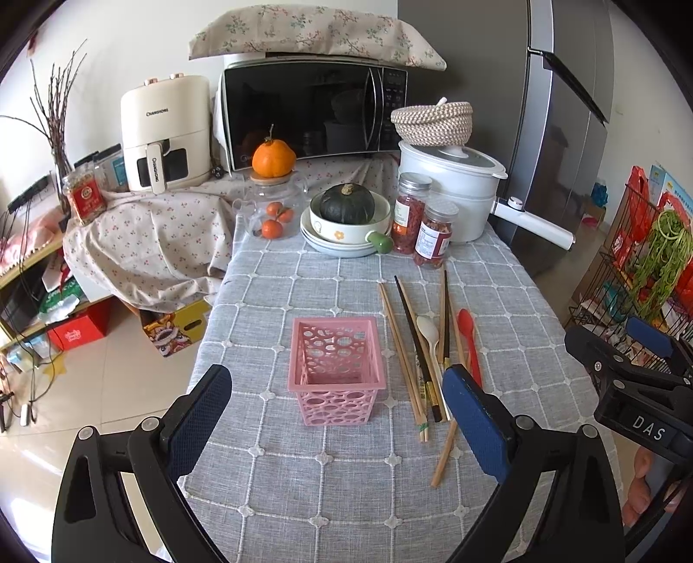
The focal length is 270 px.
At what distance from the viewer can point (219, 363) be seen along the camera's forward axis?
318mm

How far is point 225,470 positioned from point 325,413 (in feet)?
0.425

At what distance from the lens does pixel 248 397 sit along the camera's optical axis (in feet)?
0.937

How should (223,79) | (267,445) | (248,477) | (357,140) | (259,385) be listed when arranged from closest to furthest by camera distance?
1. (248,477)
2. (267,445)
3. (259,385)
4. (223,79)
5. (357,140)

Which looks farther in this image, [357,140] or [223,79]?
[357,140]

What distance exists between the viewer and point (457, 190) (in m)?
0.435

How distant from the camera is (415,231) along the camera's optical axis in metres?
0.463

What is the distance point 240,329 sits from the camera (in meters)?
0.359

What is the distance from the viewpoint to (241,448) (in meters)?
0.237

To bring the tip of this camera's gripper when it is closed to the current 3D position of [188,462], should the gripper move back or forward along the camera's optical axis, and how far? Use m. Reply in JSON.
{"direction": "back", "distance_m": 0.066}

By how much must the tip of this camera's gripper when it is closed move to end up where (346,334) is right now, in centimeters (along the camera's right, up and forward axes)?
(0.8, -0.6, 13.1)

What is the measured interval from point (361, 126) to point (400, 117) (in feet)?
0.595

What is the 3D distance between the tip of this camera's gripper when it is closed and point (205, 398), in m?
0.068

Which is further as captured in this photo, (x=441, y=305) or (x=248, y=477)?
(x=441, y=305)

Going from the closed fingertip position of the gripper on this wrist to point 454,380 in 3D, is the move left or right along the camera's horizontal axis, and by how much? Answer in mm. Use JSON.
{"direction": "right", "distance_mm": 49}

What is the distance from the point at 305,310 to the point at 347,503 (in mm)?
265

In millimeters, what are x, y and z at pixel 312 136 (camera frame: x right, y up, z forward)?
(-61, 370, 553)

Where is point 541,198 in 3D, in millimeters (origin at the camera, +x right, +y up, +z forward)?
(577, 266, 561)

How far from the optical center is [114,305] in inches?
30.97

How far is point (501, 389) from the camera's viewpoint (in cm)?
28.8

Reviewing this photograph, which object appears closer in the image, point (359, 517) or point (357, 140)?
point (359, 517)

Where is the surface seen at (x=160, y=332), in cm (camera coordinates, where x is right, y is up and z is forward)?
(-48.4, -10.9, 59.8)

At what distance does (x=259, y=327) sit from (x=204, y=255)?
37.0 cm

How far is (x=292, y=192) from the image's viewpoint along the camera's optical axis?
0.509 m

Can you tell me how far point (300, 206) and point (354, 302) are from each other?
10.36 inches

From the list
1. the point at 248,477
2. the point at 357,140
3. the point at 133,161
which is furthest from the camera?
the point at 357,140

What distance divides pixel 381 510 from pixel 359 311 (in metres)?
0.273
